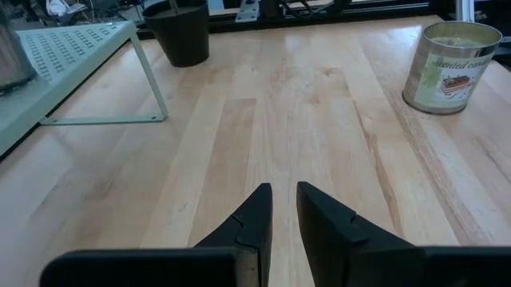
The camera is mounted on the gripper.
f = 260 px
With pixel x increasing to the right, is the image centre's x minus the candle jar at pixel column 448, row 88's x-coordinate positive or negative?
Negative.
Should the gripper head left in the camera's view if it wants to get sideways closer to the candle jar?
No.
